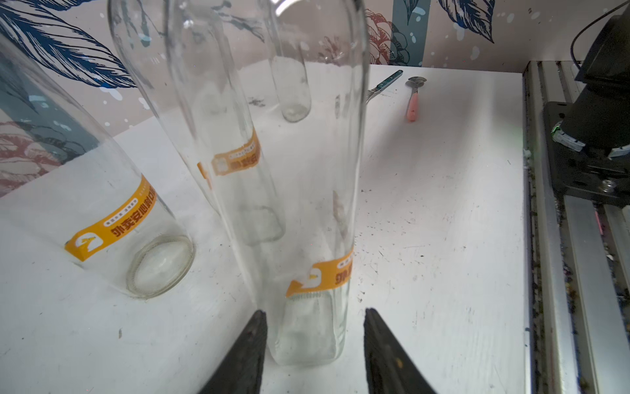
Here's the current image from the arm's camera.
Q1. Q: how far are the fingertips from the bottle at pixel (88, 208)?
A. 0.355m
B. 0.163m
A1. B. 0.163m

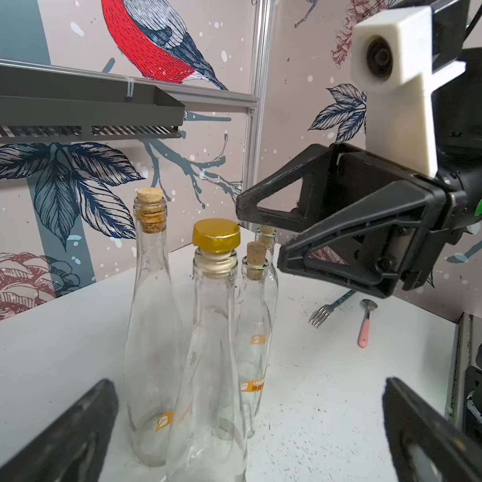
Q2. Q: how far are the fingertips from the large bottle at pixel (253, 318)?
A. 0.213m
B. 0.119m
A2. A. 0.213m

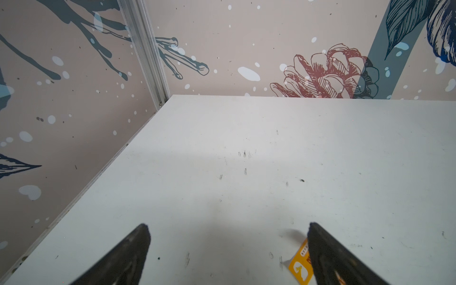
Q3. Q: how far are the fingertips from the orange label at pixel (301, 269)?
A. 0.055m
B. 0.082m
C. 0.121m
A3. C. 0.121m

